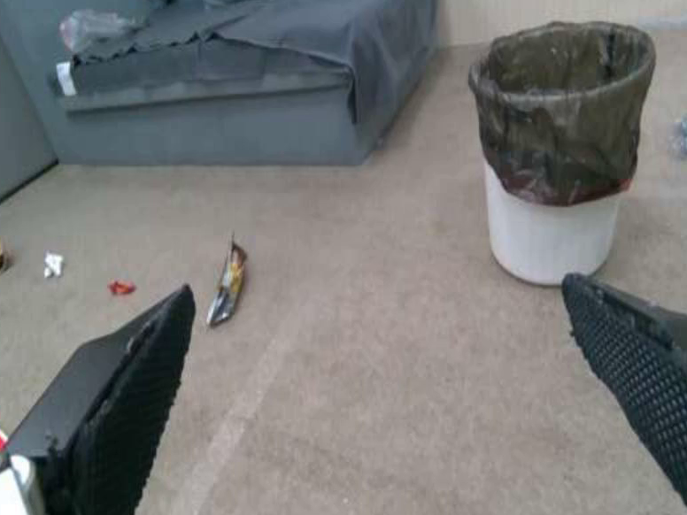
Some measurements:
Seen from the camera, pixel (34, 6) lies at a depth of 1.50 metres.
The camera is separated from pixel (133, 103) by 1.38 metres.
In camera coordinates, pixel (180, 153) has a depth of 1.43 metres.
